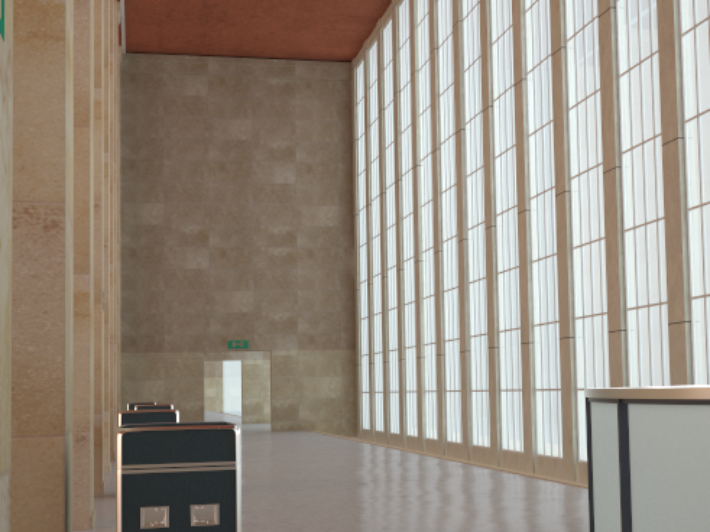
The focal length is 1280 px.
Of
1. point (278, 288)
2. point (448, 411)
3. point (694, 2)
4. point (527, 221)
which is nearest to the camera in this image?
point (694, 2)

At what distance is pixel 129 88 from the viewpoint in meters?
59.4

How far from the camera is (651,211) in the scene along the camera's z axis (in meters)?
25.5

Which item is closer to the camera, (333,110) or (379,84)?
(379,84)

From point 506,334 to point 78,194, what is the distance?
64.0 ft

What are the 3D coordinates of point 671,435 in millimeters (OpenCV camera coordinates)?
(2335, 1254, 9261)

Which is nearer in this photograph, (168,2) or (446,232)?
(446,232)

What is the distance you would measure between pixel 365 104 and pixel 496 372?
2377 cm

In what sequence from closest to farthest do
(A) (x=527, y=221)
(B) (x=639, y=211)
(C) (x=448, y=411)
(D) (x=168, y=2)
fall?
1. (B) (x=639, y=211)
2. (A) (x=527, y=221)
3. (C) (x=448, y=411)
4. (D) (x=168, y=2)

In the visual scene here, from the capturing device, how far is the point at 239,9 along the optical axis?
5278 cm

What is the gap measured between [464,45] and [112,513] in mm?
24208

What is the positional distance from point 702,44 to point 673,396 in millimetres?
15502

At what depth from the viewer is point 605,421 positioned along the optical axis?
11.1m

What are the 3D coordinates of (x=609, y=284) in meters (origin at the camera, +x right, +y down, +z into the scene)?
(5.53, 0.39, 27.43)

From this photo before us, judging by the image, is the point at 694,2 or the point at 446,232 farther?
the point at 446,232

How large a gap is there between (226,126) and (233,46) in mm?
3752

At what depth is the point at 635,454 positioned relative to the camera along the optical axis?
32.9 feet

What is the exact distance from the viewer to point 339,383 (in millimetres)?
59651

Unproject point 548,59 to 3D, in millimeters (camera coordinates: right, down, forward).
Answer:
(4892, -5199, 32059)

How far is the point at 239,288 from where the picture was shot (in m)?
59.3

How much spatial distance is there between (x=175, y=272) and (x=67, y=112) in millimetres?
47260

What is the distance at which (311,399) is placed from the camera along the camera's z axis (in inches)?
2337

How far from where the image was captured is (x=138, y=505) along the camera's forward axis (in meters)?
11.1
